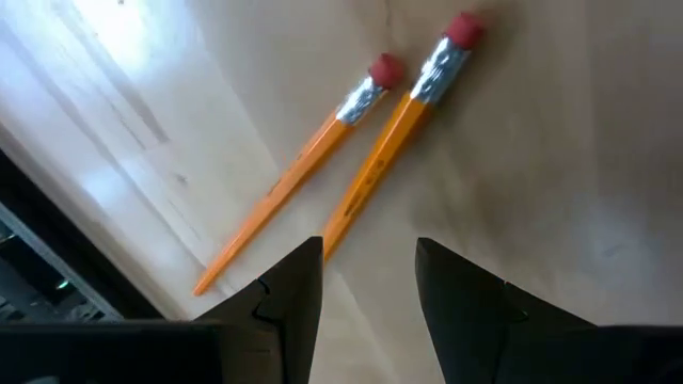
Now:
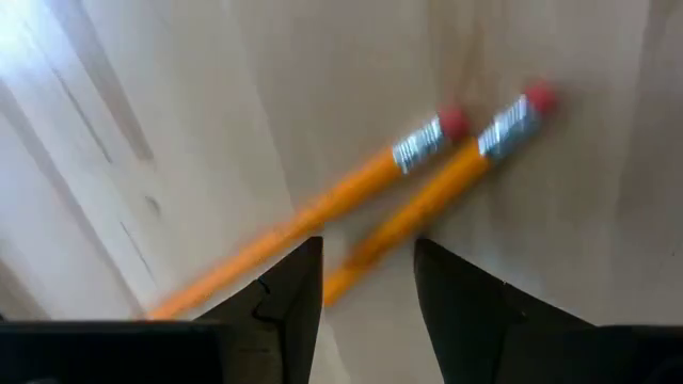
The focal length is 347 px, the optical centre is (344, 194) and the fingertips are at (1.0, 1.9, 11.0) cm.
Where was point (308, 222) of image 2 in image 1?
[292, 188]
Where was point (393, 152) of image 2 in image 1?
[340, 110]
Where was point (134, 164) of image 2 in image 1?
[159, 148]
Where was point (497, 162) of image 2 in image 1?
[434, 104]
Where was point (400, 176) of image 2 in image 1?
[353, 131]
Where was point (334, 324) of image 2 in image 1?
[344, 271]
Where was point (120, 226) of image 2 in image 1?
[168, 203]
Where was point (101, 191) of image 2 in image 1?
[148, 174]
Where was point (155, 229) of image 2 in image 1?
[190, 201]
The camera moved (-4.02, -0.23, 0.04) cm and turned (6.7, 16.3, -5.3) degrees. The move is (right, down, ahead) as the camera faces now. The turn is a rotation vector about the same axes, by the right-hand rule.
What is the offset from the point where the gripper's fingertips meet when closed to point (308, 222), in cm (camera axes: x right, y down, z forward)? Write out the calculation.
In image 1: (292, 188)
Lens distortion: small
Without the rotation = (292, 188) rotated by (-6.7, -16.3, 5.3) degrees = (182, 220)
Parallax in x = 182 − 308 = -126 px
Pixels from centre = 182 − 344 = -162 px
Depth = (focal length × move right − pixels from centre × move ahead) ÷ parallax = (347 × (-4.02) − (-162) × 0.04) ÷ (-126) = (-1394.94 − (-6.48)) ÷ (-126) = -1388.46 ÷ (-126) = 11.0 cm
Right of the camera = (x − centre x) × depth ÷ focal length = (308 − 344) × 11.0 ÷ 347 = -1.1 cm
Down from the camera = (y − centre y) × depth ÷ focal length = (222 − 194) × 11.0 ÷ 347 = 0.9 cm
From the fingertips = (right, down, depth) − fingertips = (-1.1, 0.9, 11.0) − (1.0, 1.9, 11.0) = (-2.1, -1.0, 0.0) cm
If I closed now, would that point be between the fingertips? maybe
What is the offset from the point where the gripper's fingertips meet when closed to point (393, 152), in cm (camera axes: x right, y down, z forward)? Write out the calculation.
In image 1: (340, 110)
Lens distortion: small
Without the rotation = (340, 110) rotated by (-6.7, -16.3, 5.3) degrees = (246, 145)
Parallax in x = 246 − 393 = -147 px
Pixels from centre = 246 − 344 = -98 px
Depth = (focal length × move right − pixels from centre × move ahead) ÷ parallax = (347 × (-4.02) − (-98) × 0.04) ÷ (-147) = (-1394.94 − (-3.92)) ÷ (-147) = -1391.02 ÷ (-147) = 9.5 cm
Right of the camera = (x − centre x) × depth ÷ focal length = (393 − 344) × 9.5 ÷ 347 = 1.3 cm
Down from the camera = (y − centre y) × depth ÷ focal length = (152 − 194) × 9.5 ÷ 347 = -1.1 cm
From the fingertips = (right, down, depth) − fingertips = (1.3, -1.1, 9.5) − (1.0, 1.9, 11.0) = (0.3, -3.0, -1.5) cm
If I closed now, would that point be between the fingertips? no
